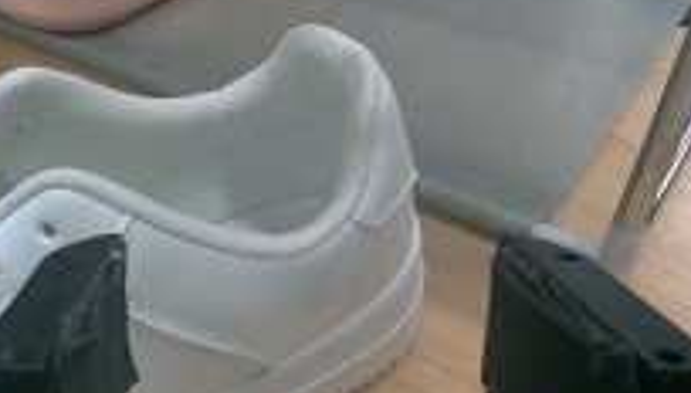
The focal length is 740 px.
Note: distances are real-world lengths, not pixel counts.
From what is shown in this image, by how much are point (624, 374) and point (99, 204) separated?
11.9 centimetres

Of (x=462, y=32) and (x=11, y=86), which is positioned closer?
(x=11, y=86)

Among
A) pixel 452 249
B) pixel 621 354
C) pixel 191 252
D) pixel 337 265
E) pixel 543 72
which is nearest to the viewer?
pixel 621 354

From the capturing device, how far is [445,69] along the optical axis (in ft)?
1.231

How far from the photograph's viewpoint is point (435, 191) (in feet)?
1.004

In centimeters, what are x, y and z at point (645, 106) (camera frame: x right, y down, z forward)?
(13.3, -4.0, 35.6)

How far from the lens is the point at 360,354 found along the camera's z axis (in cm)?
22.6

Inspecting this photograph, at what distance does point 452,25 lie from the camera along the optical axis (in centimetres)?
40.5

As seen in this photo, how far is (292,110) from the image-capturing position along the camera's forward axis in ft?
0.760

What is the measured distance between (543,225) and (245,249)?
0.152 metres

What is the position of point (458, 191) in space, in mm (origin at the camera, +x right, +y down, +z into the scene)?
(45, -2, 307)

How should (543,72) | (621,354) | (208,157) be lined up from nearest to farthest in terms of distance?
(621,354), (208,157), (543,72)

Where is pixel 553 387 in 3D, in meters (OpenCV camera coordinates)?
(0.024, 0.022, 0.088)

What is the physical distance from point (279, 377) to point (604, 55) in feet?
0.849

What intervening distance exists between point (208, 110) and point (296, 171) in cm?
3.5

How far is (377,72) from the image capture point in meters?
0.205

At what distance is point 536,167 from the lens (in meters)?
0.321

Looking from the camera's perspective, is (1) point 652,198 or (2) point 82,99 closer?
(2) point 82,99

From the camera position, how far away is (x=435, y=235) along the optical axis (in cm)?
29.5

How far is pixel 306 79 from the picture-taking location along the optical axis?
223 mm

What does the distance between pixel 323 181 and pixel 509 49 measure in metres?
0.187

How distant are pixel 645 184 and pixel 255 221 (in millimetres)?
127

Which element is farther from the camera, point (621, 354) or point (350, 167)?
point (350, 167)
